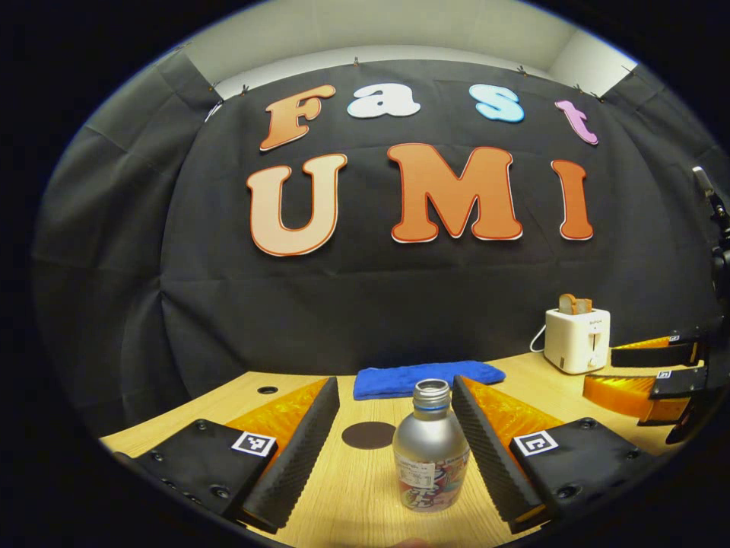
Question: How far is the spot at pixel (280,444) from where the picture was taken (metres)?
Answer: 0.069 metres from the camera.

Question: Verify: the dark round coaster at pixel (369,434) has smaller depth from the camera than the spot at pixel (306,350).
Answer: yes

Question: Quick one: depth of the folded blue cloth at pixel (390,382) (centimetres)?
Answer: About 50.5 centimetres from the camera.

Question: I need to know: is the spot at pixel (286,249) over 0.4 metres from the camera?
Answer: yes

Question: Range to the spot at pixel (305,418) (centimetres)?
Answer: Depth: 9.5 centimetres.

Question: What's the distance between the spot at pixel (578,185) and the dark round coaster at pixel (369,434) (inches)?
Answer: 39.3 inches

